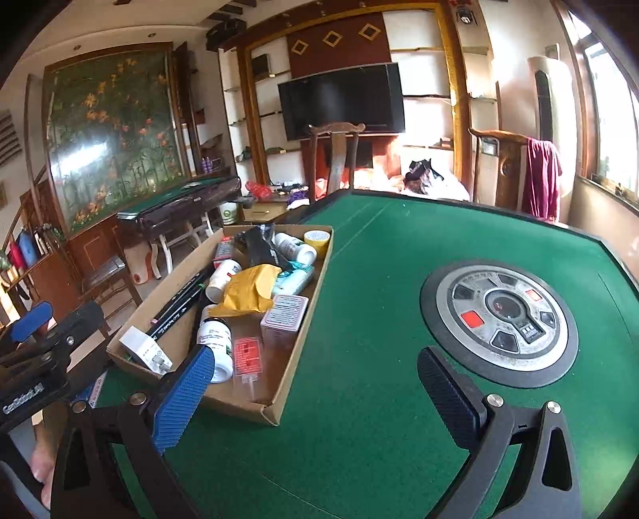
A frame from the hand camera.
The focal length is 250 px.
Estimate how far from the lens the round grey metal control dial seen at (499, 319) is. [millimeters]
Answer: 213 mm
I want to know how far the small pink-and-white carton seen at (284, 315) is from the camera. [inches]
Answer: 8 in
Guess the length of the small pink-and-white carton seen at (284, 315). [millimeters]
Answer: 52 mm
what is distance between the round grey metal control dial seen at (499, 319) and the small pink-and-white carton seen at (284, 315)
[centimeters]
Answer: 23 cm
